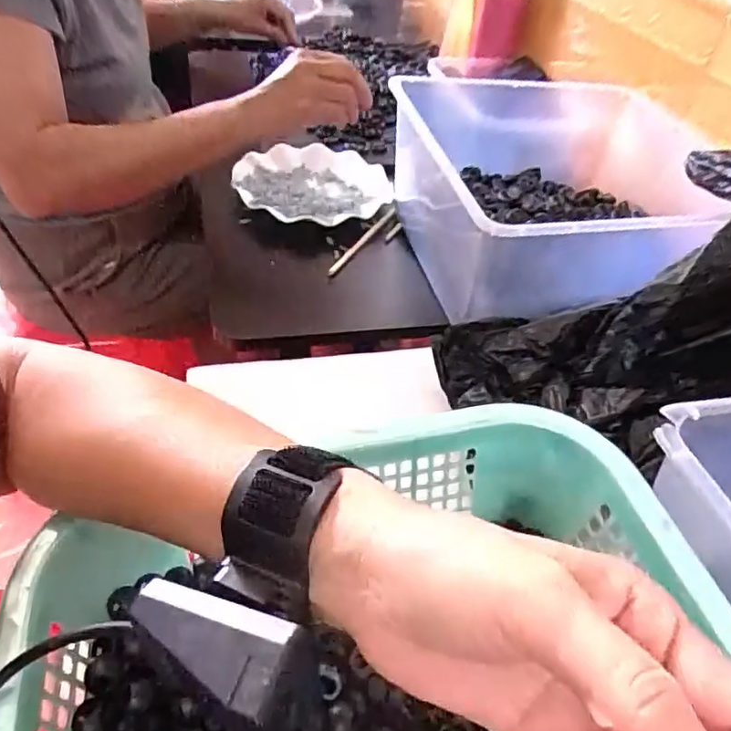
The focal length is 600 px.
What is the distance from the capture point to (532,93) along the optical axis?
674 millimetres

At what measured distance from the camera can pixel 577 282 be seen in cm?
51.2

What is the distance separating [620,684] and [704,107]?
0.677 meters

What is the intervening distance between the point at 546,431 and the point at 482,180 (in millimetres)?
435

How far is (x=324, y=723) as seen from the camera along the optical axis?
0.287m

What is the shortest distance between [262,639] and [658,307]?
0.393 m

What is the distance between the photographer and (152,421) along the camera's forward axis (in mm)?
262

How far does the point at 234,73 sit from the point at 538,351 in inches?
33.77

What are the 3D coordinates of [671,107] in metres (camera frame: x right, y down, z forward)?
(0.335, -0.284, 0.662)

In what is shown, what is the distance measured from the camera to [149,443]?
253 millimetres

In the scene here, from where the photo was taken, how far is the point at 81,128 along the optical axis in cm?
56.3

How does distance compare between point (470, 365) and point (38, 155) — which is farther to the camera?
point (38, 155)

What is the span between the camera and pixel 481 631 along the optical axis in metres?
0.164

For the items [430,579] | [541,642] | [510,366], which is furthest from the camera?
[510,366]

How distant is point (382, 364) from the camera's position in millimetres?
534

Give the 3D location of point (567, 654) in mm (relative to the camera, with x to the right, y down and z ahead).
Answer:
(48, 69, 147)

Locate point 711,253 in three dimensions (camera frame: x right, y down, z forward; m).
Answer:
(0.255, -0.083, 0.446)

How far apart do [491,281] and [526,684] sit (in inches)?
14.09

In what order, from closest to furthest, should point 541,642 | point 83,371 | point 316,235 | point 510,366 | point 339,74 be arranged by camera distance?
point 541,642
point 83,371
point 510,366
point 339,74
point 316,235

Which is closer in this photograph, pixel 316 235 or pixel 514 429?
pixel 514 429

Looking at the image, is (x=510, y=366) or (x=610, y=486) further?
(x=510, y=366)

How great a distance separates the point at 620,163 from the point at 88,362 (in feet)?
2.092

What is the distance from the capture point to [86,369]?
0.289 meters
